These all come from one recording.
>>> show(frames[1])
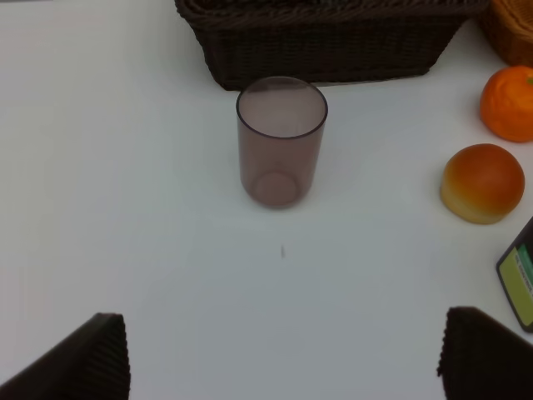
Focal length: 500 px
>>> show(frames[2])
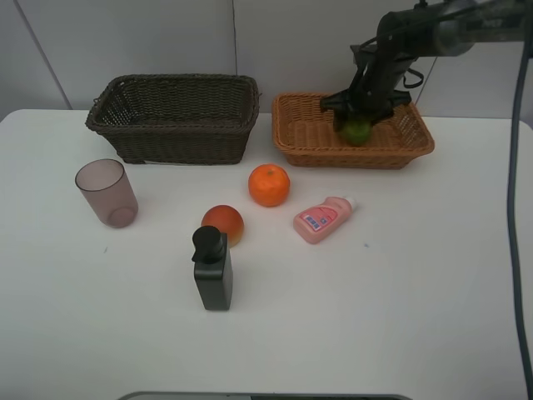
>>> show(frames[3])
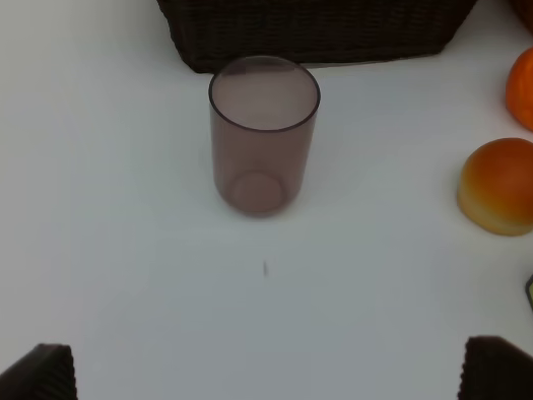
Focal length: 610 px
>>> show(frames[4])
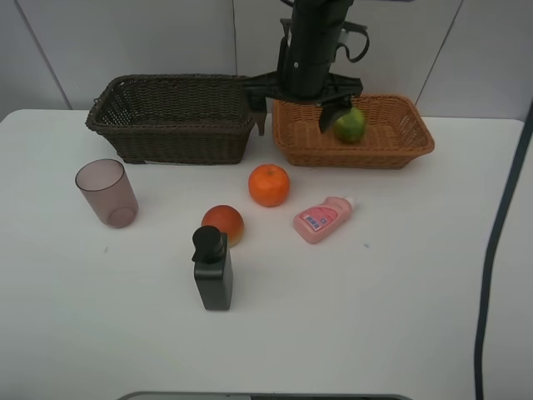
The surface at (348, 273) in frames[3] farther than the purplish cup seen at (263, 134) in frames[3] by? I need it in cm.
5.7 centimeters

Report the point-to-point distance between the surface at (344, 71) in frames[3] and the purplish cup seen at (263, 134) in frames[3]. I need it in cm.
21.0 centimeters

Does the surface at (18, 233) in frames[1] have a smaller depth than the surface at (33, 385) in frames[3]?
Nope

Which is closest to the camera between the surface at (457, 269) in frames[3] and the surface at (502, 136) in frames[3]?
The surface at (457, 269) in frames[3]

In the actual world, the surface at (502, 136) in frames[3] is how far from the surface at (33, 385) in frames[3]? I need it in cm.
46.7 centimeters

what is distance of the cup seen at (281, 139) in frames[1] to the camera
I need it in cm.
35.1 centimeters

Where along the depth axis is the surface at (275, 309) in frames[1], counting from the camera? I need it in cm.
37.7 centimeters

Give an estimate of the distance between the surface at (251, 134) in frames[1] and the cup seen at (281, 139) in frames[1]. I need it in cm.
2.2 centimeters

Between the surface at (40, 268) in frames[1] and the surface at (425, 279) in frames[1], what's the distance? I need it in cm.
29.8 centimeters

